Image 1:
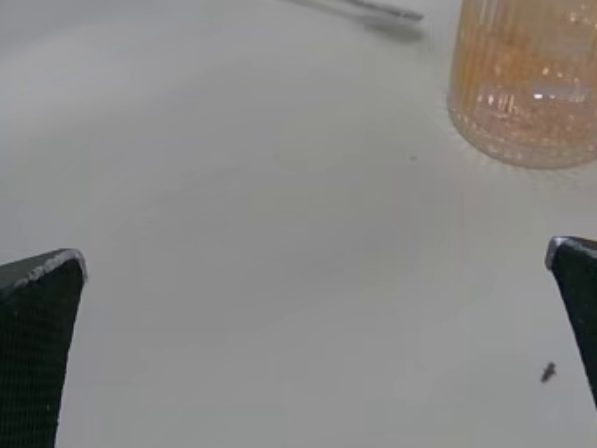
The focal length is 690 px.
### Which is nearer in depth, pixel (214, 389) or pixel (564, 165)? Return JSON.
{"result": "pixel (214, 389)"}

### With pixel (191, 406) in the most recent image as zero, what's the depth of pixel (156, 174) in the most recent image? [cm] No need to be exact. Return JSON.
{"result_cm": 6}

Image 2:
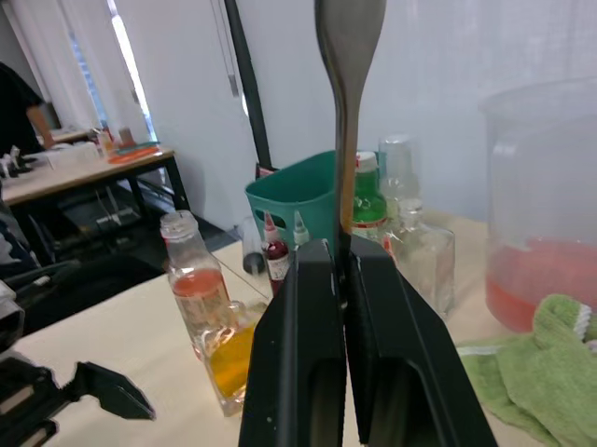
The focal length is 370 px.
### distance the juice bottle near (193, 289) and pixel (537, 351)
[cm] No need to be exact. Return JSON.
{"result_cm": 35}

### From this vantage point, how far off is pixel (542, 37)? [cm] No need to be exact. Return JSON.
{"result_cm": 61}

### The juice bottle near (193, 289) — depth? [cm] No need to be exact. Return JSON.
{"result_cm": 42}

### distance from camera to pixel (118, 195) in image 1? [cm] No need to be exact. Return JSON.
{"result_cm": 25}

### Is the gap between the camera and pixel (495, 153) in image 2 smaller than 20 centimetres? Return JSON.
{"result": false}

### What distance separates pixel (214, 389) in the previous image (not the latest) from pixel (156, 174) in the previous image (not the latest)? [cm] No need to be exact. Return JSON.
{"result_cm": 9}

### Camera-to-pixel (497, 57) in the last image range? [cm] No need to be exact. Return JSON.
{"result_cm": 68}

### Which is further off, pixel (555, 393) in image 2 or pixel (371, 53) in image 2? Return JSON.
{"result": "pixel (555, 393) in image 2"}

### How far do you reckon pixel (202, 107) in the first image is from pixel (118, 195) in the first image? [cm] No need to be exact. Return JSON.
{"result_cm": 5}

